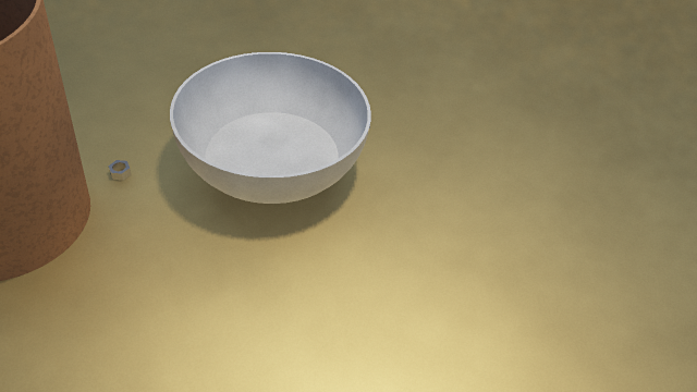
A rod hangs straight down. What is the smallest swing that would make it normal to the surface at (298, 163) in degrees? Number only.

0

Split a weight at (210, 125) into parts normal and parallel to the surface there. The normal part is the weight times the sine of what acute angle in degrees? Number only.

40

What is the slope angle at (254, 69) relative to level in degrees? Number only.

79

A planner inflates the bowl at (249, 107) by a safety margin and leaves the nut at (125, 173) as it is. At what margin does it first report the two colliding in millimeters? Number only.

31

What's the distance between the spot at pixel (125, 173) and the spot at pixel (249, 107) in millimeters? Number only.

79

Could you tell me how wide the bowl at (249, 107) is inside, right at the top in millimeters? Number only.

97

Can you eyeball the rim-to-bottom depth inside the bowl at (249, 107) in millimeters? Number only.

31

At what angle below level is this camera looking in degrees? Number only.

46

